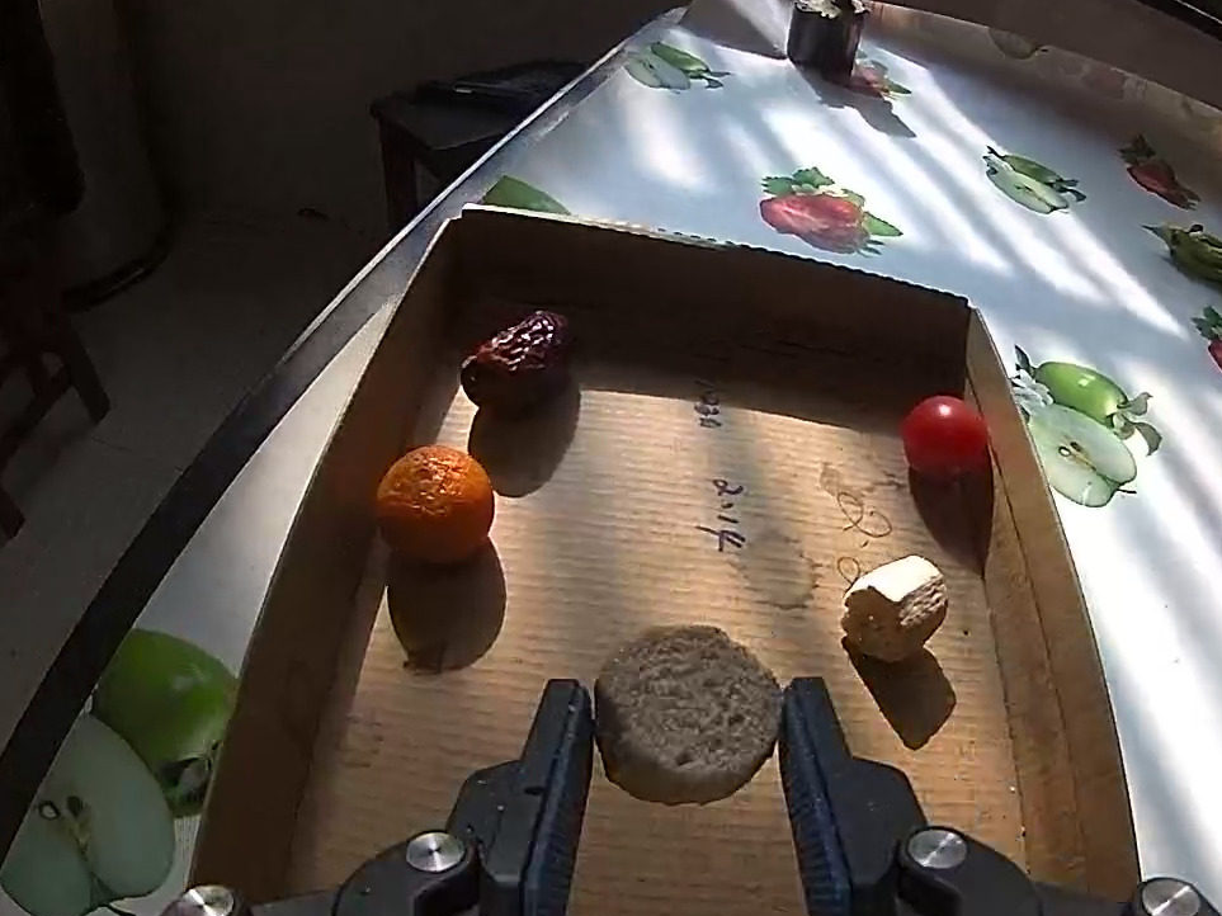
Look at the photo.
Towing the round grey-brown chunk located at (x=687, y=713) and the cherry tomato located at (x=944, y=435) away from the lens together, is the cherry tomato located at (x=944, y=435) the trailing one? no
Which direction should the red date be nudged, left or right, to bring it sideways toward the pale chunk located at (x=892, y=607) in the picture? right
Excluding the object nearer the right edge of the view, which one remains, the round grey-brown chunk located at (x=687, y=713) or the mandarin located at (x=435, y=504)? the mandarin
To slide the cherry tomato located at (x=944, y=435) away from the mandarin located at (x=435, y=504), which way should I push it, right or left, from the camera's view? right
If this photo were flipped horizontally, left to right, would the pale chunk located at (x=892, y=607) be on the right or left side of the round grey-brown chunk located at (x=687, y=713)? left
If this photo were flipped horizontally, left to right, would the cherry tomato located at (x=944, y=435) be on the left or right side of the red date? left
